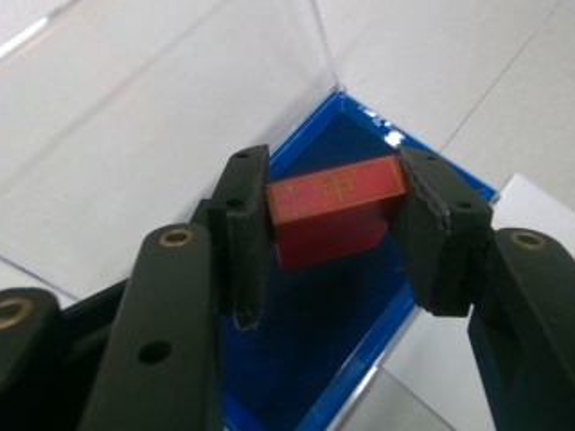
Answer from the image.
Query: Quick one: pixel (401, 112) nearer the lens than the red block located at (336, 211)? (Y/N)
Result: N.
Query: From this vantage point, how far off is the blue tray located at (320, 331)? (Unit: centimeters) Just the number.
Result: 13.9
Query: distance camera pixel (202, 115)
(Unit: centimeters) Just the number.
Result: 19.6
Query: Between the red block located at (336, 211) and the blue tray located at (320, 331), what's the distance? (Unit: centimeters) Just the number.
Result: 7.2
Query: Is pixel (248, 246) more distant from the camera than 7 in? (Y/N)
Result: N.
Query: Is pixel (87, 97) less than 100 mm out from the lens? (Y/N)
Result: N.
